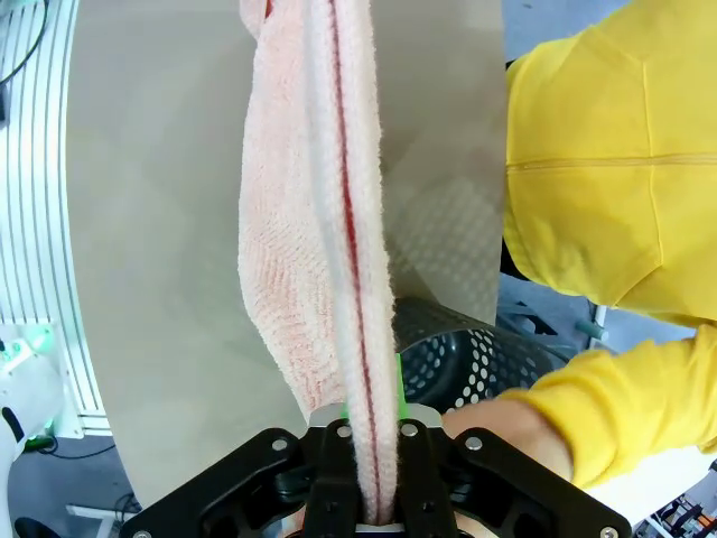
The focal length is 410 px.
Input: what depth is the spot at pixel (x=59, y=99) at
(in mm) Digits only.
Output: 497
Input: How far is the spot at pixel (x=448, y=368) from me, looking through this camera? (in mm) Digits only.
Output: 585
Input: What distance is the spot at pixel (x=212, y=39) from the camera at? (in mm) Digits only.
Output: 419
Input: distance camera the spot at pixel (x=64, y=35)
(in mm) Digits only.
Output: 467
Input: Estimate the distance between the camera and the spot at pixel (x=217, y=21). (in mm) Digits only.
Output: 414
